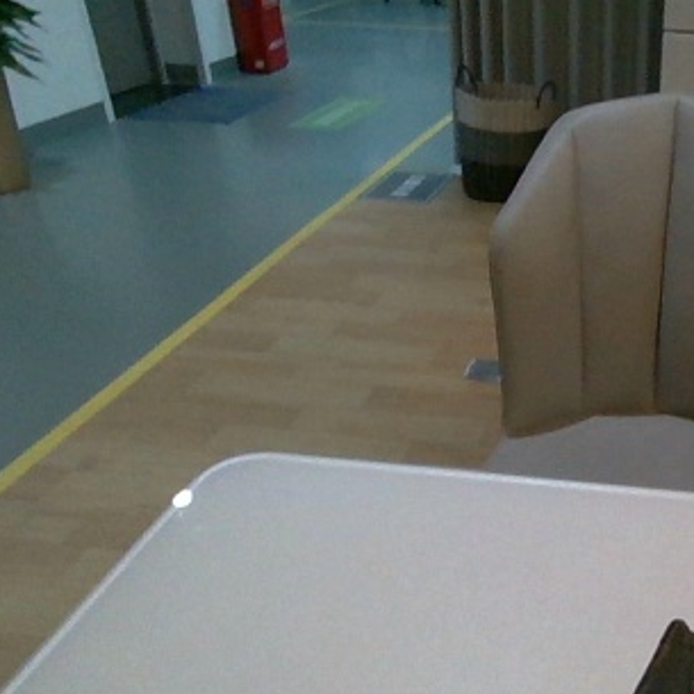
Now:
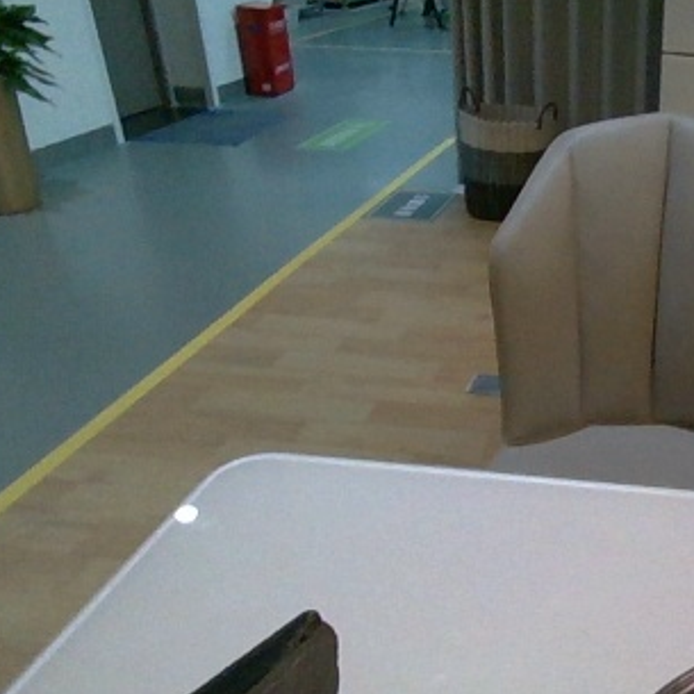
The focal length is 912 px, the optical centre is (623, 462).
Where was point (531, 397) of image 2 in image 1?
[532, 387]
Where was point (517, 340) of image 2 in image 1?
[518, 328]
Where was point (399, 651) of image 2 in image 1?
[398, 670]
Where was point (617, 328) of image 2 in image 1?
[621, 316]
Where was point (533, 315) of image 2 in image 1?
[534, 303]
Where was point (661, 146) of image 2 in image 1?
[666, 128]
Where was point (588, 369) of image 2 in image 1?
[590, 358]
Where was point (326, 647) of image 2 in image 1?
on the gripper
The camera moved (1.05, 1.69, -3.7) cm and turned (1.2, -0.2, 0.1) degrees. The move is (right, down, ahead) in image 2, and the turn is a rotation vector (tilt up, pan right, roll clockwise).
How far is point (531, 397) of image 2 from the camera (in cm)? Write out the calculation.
Match in image 1: (532, 387)
Lens distortion: small
With the camera's turn undone = (532, 387) rotated by (-1.2, 0.2, -0.1) degrees = (535, 406)
Disparity in y = 406 - 397 = 9 px, too small to triangulate
Depth by eye ≈ 141.7 cm
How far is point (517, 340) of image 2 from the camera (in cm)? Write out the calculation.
Match in image 1: (518, 328)
Lens distortion: small
With the camera's turn undone = (518, 328) rotated by (-1.2, 0.2, -0.1) degrees = (521, 348)
Disparity in y = 348 - 340 = 8 px, too small to triangulate
Depth by eye ≈ 136.7 cm
